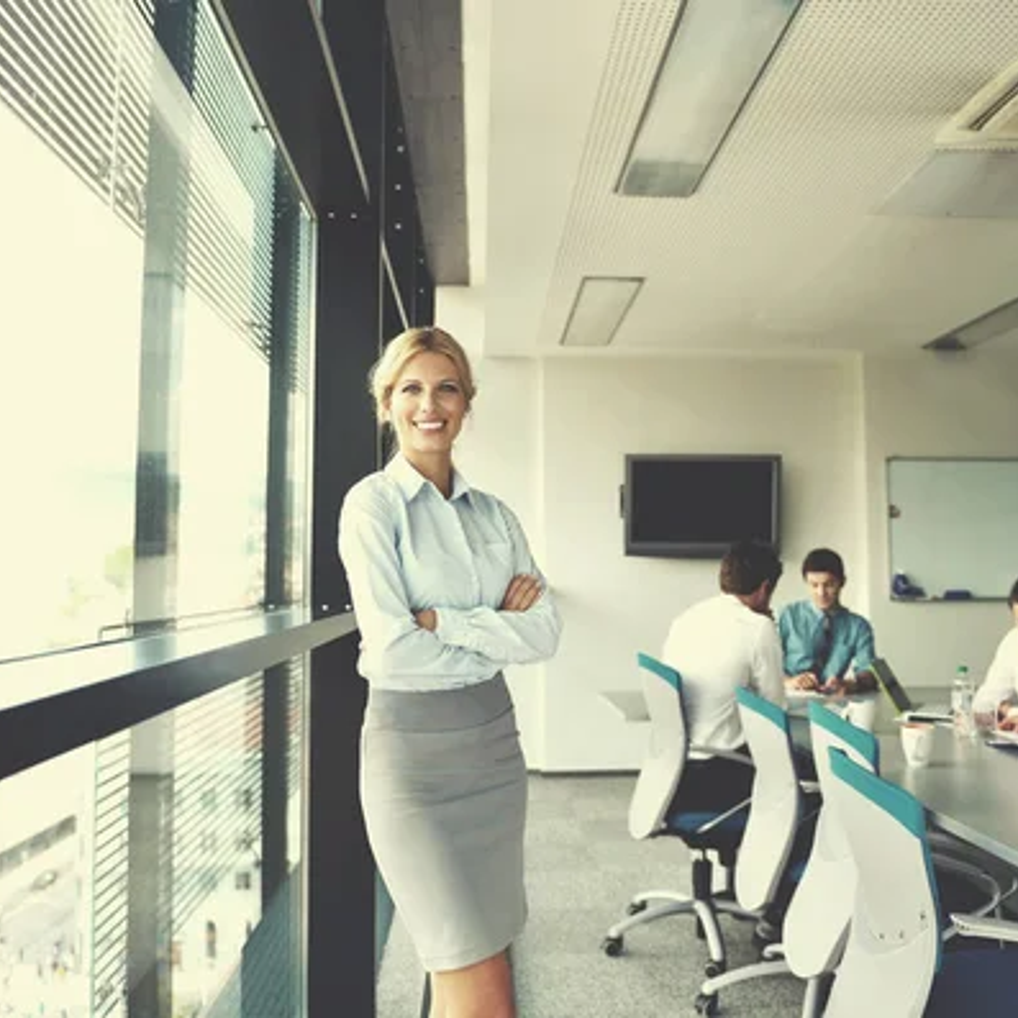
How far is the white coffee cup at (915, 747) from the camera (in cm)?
309.6
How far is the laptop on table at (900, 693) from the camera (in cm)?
425.4
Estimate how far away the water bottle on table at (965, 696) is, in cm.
364.3
